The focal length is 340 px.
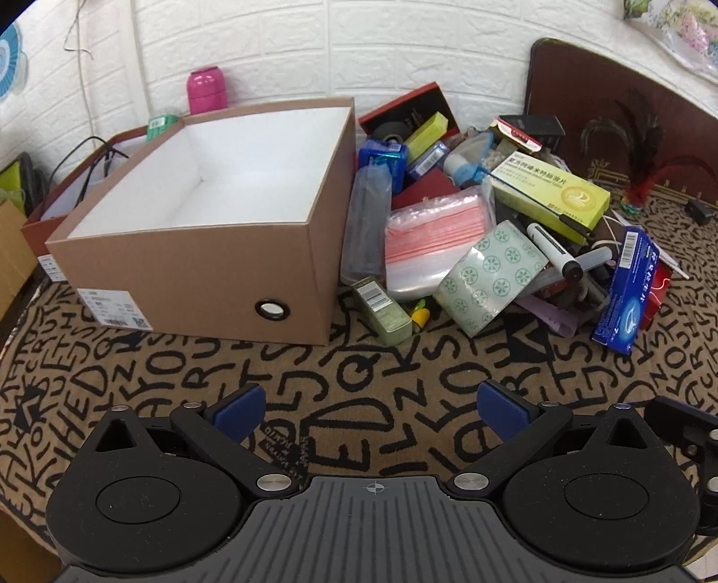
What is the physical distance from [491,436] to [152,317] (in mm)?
296

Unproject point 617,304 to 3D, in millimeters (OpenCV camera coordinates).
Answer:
(210, 0, 231)

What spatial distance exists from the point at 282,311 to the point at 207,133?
1.167 feet

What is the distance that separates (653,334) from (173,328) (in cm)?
48.9

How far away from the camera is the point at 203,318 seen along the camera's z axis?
0.822 ft

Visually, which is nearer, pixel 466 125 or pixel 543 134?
pixel 543 134

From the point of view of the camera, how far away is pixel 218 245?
0.633ft

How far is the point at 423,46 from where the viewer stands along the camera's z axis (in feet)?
1.298

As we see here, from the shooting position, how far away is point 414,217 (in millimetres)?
299

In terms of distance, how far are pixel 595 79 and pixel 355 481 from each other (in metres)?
0.650

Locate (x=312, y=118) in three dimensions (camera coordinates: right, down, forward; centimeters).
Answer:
(-8.1, -25.2, 40.0)

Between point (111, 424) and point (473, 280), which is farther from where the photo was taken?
point (473, 280)

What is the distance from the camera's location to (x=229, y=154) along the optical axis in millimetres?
436

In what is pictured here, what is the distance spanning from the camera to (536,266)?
0.218 meters

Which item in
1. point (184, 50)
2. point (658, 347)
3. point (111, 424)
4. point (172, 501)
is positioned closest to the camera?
point (172, 501)

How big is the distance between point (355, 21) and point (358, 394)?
1.647ft

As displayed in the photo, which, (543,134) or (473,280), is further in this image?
(543,134)

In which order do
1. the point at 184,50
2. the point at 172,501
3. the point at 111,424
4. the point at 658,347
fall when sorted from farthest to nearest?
the point at 184,50 > the point at 658,347 > the point at 111,424 > the point at 172,501

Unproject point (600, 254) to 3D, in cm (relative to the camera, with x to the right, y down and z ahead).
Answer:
(18.6, -4.1, 22.6)

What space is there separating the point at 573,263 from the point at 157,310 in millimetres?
332

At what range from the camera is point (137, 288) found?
22.5 cm

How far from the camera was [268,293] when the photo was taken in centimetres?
22.6

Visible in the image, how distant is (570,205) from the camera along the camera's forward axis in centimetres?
26.0
